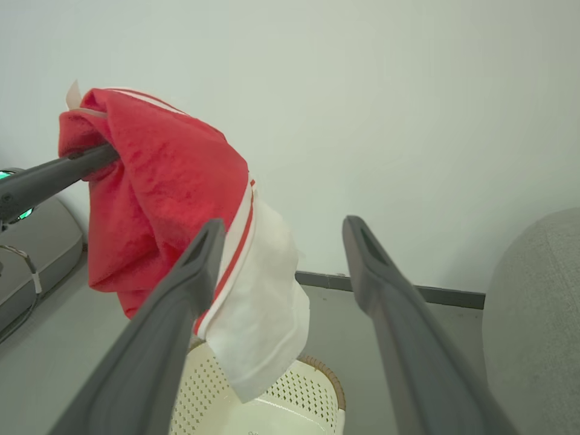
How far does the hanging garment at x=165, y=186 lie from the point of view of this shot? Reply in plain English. From the lens, the hanging garment at x=165, y=186 is about 0.160 metres away.
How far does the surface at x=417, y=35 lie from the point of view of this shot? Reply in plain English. From the lens, the surface at x=417, y=35 is about 0.382 metres away.
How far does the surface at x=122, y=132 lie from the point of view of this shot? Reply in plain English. From the lens, the surface at x=122, y=132 is about 0.150 metres away.
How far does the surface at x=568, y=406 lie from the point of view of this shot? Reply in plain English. From the lens, the surface at x=568, y=406 is about 0.223 metres away.
